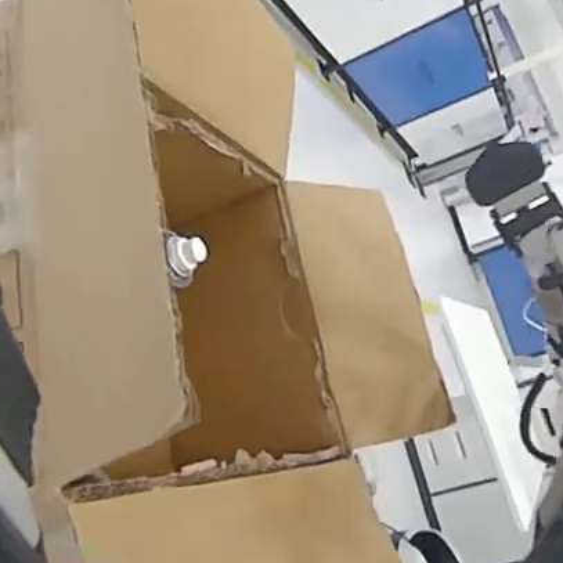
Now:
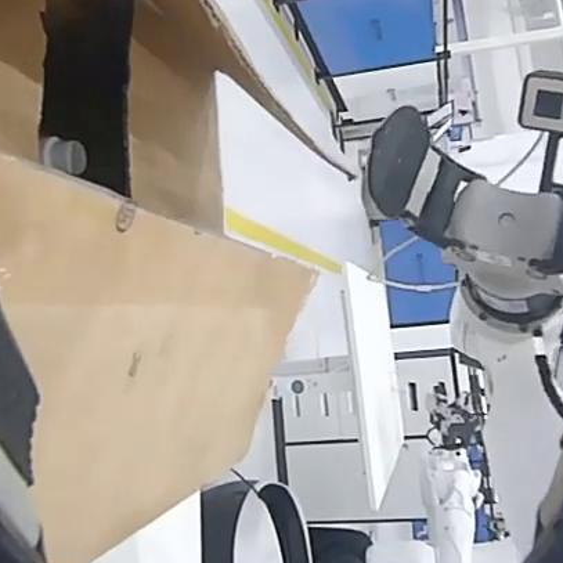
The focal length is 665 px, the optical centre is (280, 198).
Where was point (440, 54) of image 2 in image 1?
[495, 80]
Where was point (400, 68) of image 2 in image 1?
[460, 103]
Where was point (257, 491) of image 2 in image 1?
[409, 540]
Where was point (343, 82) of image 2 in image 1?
[408, 130]
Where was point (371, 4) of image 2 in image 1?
[415, 51]
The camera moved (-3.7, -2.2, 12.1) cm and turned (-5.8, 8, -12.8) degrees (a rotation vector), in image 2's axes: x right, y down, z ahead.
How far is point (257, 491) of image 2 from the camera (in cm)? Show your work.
Same point in image 1: (409, 540)
Lens distortion: too large to triangulate
Depth ≈ 193.8 cm
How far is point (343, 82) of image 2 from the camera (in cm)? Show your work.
Same point in image 1: (408, 130)
Lens distortion: small
With the camera's turn undone = (408, 130) rotated by (5.8, -8, 12.8) degrees = (335, 83)
Disparity in x = 335 − 343 = -8 px, too small to triangulate
Depth ≈ 558.9 cm
